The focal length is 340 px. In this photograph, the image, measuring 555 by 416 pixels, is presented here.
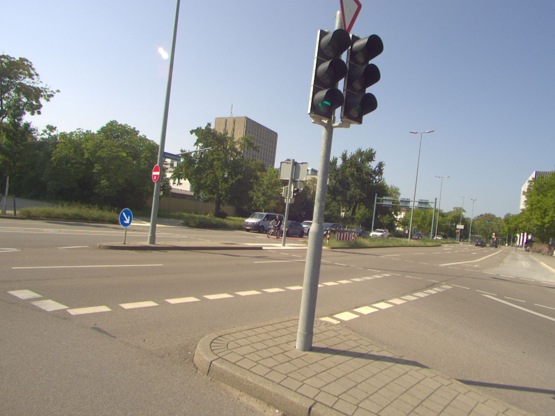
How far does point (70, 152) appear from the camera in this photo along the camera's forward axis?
95.5 feet

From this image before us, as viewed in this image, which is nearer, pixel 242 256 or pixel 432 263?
pixel 242 256

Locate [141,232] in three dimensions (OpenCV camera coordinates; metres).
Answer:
(-7.62, 1.32, 19.47)

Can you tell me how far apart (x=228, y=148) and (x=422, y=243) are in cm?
2746

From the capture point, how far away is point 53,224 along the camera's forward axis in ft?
61.5

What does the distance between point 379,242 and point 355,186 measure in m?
52.4

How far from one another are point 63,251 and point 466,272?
48.0 feet

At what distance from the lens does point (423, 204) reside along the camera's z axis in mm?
61228

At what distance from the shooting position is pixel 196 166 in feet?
146

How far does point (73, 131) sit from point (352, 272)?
28724mm

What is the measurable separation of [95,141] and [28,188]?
12.8 m

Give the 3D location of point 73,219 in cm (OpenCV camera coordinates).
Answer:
(-1321, 73, 2274)

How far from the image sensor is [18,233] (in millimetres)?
12815

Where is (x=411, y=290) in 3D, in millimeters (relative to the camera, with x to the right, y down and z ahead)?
(3416, 2022, 8546)

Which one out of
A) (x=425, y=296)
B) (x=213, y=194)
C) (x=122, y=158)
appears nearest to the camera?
(x=425, y=296)

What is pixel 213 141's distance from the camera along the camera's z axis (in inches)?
1765

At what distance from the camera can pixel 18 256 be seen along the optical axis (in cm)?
795

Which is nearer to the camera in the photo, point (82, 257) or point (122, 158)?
point (82, 257)

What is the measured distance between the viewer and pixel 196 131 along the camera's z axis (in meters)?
46.8

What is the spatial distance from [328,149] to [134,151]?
97.9 feet

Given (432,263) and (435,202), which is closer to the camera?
(432,263)

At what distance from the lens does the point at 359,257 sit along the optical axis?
52.9ft

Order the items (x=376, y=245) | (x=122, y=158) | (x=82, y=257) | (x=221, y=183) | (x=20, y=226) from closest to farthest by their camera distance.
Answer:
1. (x=82, y=257)
2. (x=20, y=226)
3. (x=376, y=245)
4. (x=122, y=158)
5. (x=221, y=183)
